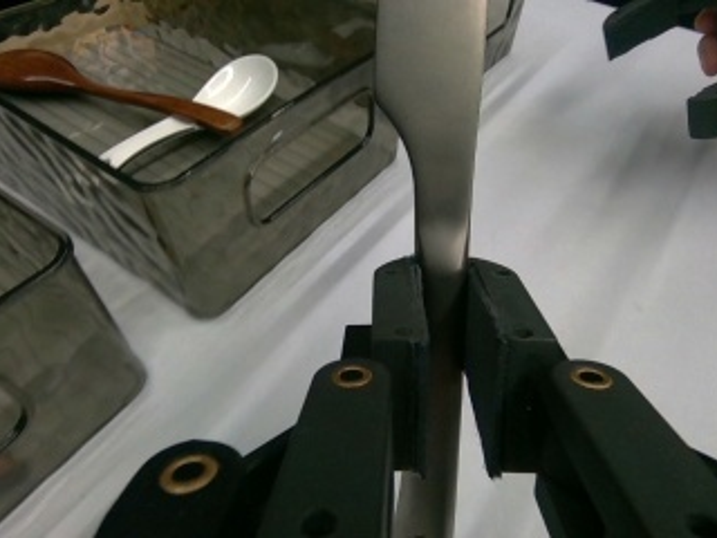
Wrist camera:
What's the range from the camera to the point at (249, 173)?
Roughly 185 millimeters

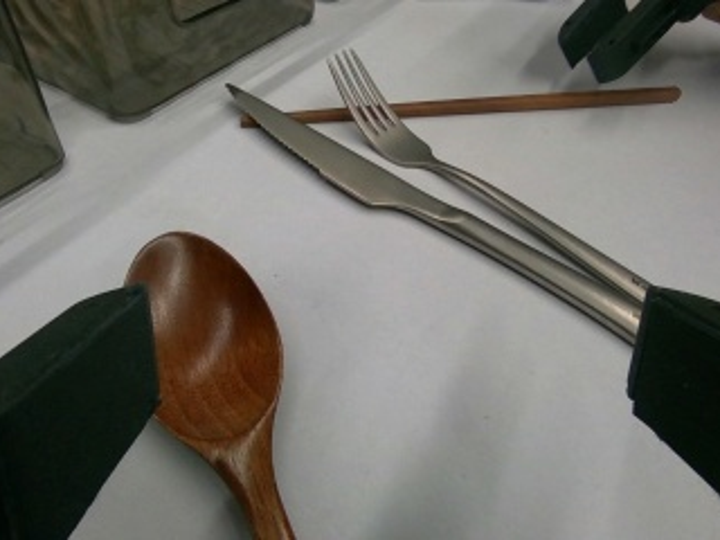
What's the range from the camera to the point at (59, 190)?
Roughly 181 millimeters

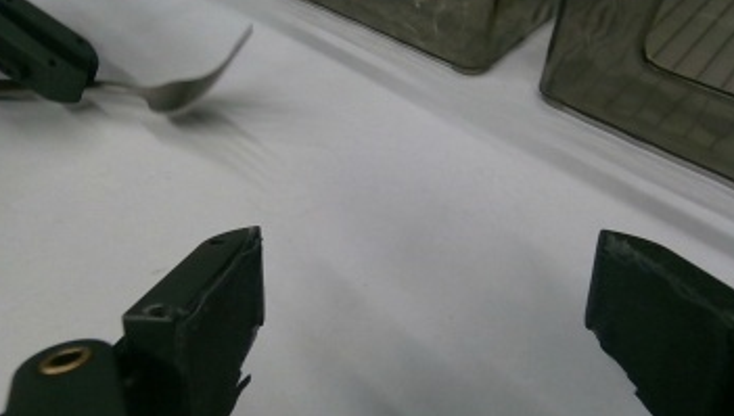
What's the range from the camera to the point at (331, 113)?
Roughly 201 millimeters

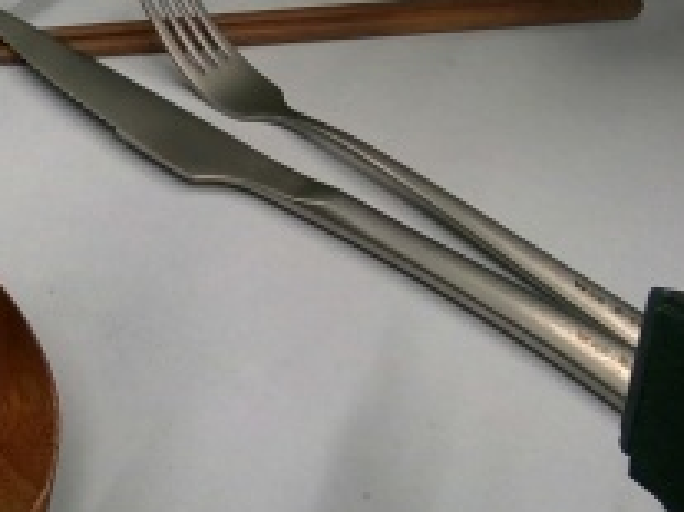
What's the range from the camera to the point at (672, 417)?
Roughly 80 millimeters

